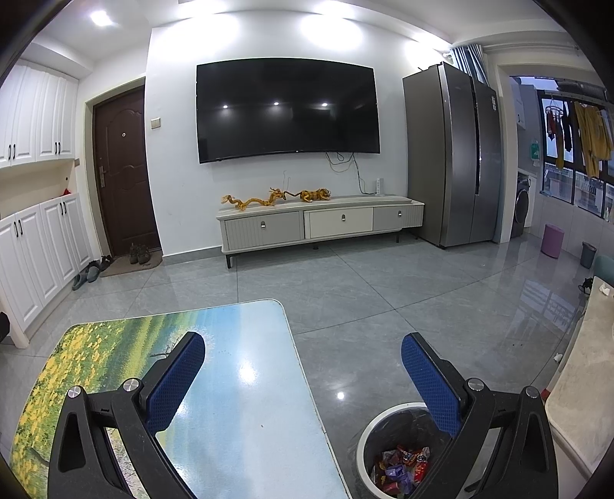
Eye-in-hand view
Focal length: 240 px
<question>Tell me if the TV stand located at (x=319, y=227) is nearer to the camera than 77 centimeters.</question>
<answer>no</answer>
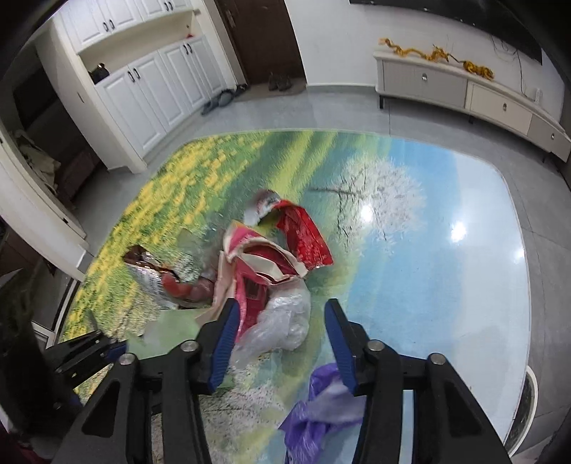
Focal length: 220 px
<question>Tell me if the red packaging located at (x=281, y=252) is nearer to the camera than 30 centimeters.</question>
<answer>yes</answer>
